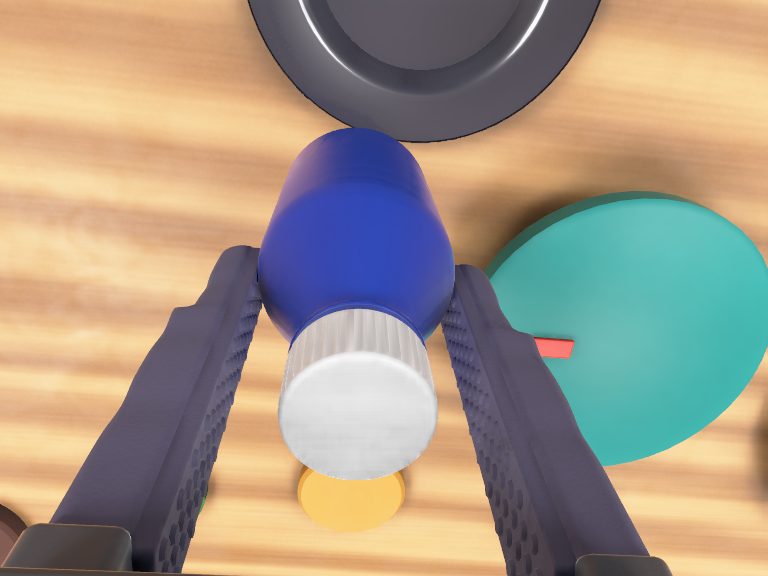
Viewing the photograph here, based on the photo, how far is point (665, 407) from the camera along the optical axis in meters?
0.357

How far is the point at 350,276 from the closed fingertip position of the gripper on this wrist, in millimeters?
44

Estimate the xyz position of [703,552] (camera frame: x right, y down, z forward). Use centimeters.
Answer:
(25.9, 21.4, 47.8)

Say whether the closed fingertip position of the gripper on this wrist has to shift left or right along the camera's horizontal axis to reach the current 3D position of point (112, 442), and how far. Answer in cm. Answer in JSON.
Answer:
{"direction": "left", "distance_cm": 3.2}

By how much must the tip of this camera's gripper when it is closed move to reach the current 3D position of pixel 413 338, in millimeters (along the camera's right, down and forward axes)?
(14, 11, -59)

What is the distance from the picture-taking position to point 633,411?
35.8 cm

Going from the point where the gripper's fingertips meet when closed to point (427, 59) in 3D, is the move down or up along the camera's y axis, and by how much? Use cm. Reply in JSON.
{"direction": "up", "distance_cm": 11.3}

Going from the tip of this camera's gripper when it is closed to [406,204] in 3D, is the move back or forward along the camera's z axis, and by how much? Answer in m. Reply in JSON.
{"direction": "back", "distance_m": 0.026}

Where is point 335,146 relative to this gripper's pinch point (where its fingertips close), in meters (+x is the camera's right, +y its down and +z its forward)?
(-0.006, -0.042, 0.012)

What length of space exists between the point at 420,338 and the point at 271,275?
4.4 cm

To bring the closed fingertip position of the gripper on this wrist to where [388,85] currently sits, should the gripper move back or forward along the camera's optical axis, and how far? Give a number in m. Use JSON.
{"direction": "forward", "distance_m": 0.126}

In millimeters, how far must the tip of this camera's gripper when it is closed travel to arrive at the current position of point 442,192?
179

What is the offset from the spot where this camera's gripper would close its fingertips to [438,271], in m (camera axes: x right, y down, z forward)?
(0.021, -0.002, -0.027)

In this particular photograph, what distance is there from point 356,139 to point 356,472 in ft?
0.369

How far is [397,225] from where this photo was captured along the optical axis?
0.447 ft

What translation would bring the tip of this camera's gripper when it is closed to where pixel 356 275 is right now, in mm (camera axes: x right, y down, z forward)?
(3, -1, -44)

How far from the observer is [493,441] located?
4.28 inches

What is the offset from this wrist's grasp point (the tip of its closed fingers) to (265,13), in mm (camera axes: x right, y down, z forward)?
(-47, -126, 107)

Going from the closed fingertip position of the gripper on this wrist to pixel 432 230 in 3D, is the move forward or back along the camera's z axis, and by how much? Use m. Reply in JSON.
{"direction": "back", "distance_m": 0.025}

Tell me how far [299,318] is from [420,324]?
0.027 metres
